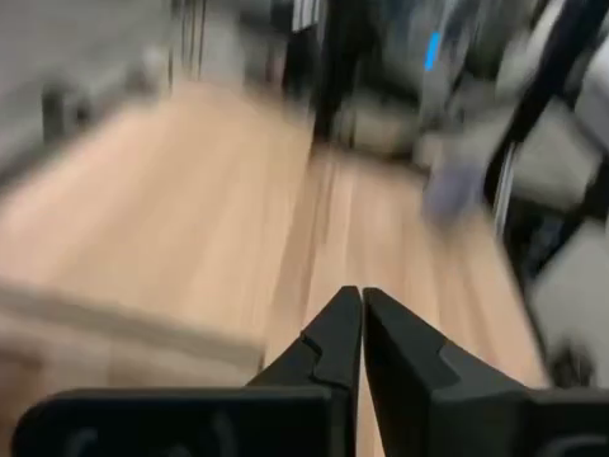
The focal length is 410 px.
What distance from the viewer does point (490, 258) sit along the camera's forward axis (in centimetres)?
56.7

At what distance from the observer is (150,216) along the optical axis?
11.81 inches

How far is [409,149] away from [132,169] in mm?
546

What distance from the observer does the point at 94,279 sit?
25.3cm

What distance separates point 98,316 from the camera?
0.23 m

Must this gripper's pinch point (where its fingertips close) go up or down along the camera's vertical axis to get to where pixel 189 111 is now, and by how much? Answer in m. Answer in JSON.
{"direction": "up", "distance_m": 0.135}

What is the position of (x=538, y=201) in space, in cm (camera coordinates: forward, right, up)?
(82.5, 48.6, 5.7)

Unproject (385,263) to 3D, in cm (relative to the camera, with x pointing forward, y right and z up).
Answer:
(52.2, 10.4, -4.5)

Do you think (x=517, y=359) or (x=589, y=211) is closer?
(x=517, y=359)

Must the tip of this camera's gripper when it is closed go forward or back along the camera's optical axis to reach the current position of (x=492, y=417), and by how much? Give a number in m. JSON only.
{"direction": "back", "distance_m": 0.069}

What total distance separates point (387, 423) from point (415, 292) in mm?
436

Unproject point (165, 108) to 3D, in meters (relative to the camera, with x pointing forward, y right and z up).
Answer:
(0.403, -0.133, 0.116)

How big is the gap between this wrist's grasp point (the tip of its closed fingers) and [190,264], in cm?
18.9

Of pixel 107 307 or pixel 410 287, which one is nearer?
pixel 107 307

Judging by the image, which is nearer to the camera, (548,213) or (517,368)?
(517,368)

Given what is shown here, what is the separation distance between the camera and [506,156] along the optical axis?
76.8 centimetres

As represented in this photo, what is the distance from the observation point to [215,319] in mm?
247

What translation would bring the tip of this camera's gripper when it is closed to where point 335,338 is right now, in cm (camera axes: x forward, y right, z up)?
(-3.5, -1.0, 0.0)

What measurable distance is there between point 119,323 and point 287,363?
20.0 cm

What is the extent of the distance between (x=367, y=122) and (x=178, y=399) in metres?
0.79

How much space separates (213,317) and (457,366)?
0.666ft

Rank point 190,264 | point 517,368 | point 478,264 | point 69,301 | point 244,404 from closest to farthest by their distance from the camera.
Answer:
point 244,404 → point 69,301 → point 190,264 → point 517,368 → point 478,264

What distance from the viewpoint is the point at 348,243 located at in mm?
536

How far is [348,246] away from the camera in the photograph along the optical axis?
53.1 centimetres

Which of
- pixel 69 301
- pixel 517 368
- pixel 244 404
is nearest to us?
pixel 244 404

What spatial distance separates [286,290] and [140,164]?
0.682 ft

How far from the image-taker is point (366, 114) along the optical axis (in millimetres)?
797
